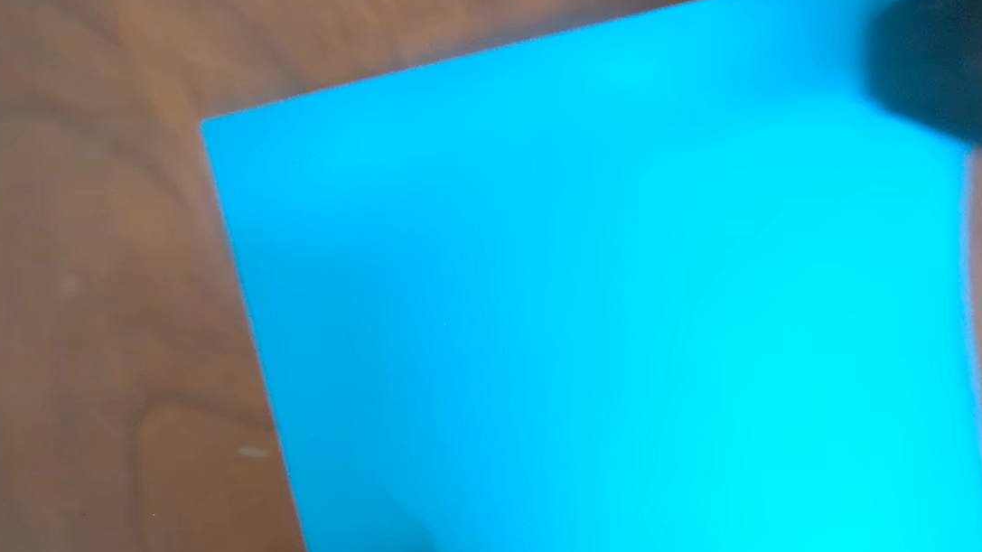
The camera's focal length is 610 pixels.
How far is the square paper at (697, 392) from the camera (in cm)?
10.5
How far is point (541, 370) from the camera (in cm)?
9.8
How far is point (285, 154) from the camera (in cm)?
9.2
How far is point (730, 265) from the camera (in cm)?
10.0
